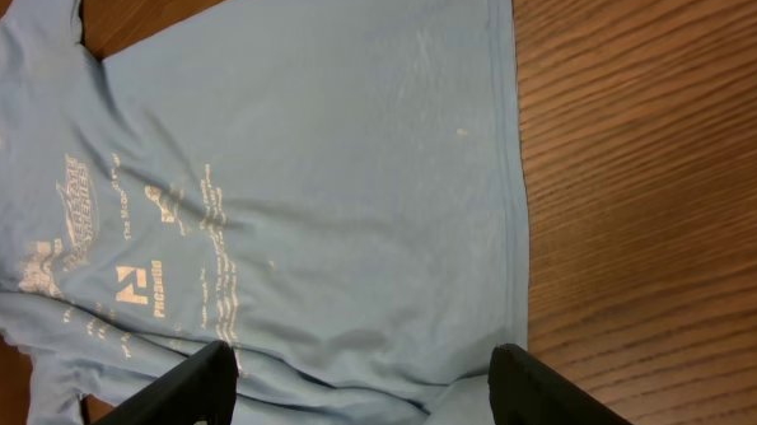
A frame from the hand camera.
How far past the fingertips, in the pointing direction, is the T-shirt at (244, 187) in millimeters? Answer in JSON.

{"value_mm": 260}

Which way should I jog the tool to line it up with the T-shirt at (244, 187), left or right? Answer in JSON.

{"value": "left"}

